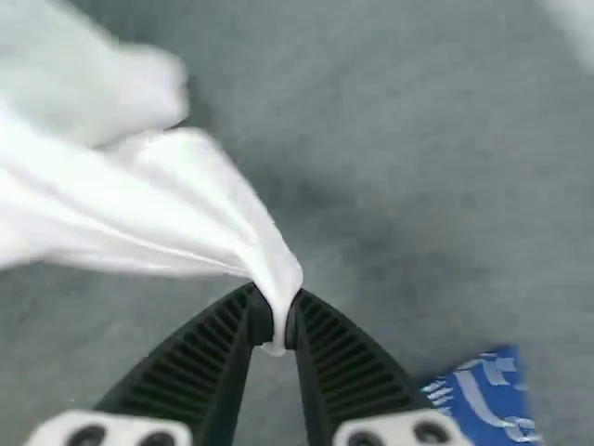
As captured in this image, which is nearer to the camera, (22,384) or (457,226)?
(22,384)

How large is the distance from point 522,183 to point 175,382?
330 millimetres

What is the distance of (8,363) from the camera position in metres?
0.241

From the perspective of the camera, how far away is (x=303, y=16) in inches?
11.54

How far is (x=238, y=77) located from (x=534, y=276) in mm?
274

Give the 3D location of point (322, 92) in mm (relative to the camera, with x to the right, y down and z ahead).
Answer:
(12, -93, 298)

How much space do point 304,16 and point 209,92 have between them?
0.287ft

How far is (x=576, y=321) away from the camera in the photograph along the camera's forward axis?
34.8 cm

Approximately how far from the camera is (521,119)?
0.340 meters

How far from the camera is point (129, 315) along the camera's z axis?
0.863 ft

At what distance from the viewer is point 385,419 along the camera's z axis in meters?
0.076

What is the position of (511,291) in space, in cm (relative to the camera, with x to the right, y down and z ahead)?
(16.2, 5.3, 33.1)

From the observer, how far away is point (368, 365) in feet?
0.309

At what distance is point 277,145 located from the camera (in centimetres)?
29.0

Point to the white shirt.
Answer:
(139, 213)

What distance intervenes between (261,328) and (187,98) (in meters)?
0.199

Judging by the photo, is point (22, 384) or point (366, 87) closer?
point (22, 384)
